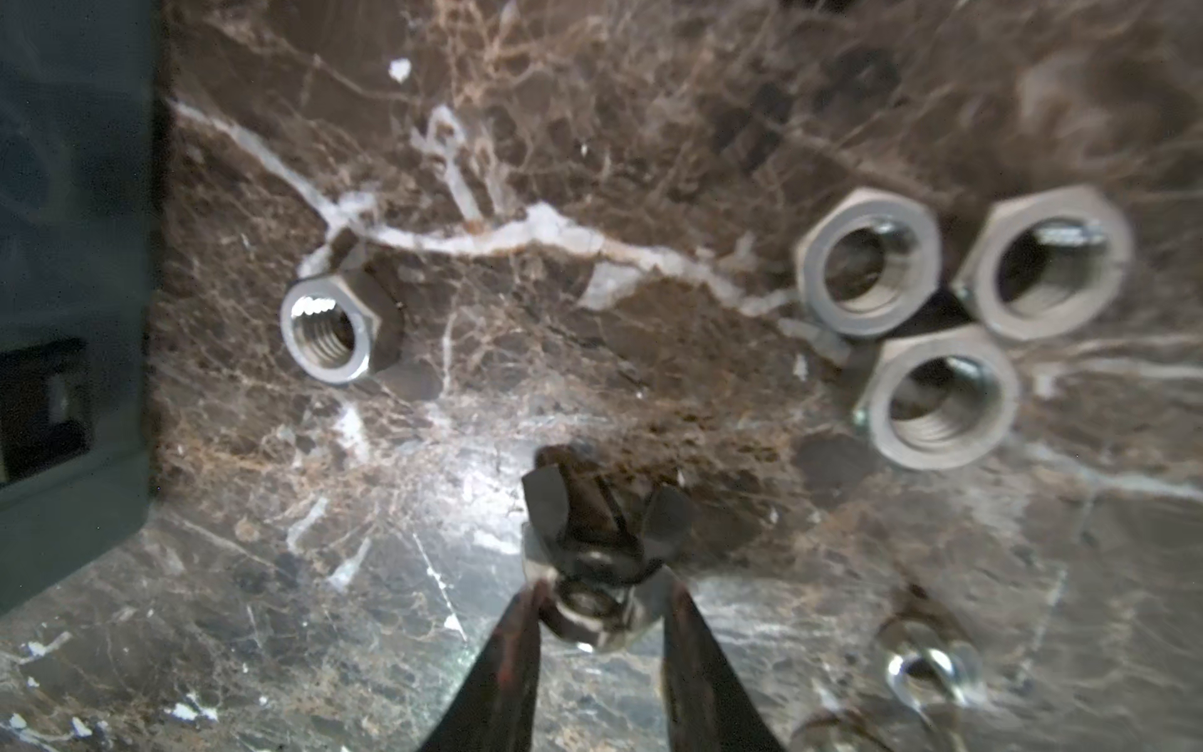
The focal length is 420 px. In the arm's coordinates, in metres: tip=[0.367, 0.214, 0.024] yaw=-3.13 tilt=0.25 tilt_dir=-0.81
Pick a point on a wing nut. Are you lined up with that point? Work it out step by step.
Wing nut: pixel (599, 566)
Going straight down, the gripper lands at: (602, 613)
Gap right in the image ≈ -0.001 m
Gap up in the image ≈ 0.011 m
Image right, in the arm's axes = (cos(yaw), sin(yaw)) = (cos(-3.13), sin(-3.13)) = (-1.000, -0.012)
Image up, in the arm's axes = (-sin(yaw), cos(yaw)) = (0.012, -1.000)
Move = gap right * image right + gap up * image up = -0.001 * (-1.000, -0.012) + 0.011 * (0.012, -1.000) = (0.001, -0.011) m
Goal = tip + move = (0.367, 0.214) + (0.001, -0.011) = (0.368, 0.203) m
Length of the move = sqrt(0.001^2 + (-0.011)^2) = 0.011 m
Lined up (within 0.02 m)? 0.011 < 0.02, so yes
